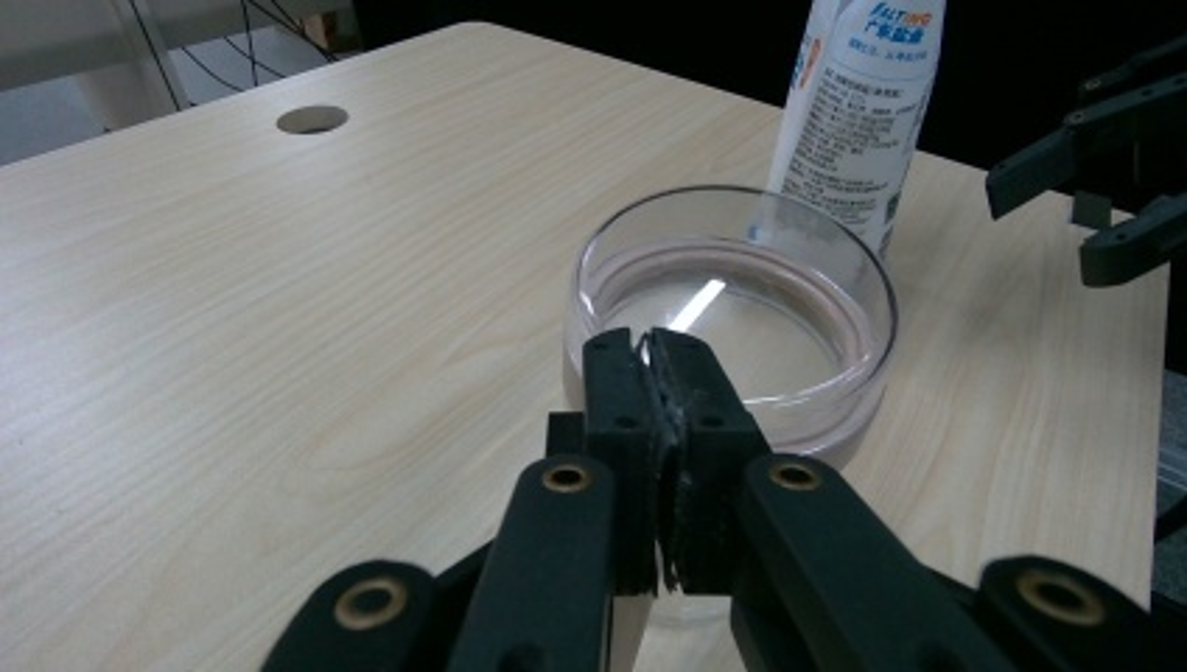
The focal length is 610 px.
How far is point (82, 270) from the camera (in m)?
0.298
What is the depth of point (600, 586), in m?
0.055
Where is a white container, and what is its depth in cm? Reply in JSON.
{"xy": [863, 77], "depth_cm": 21.4}
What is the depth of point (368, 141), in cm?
41.5
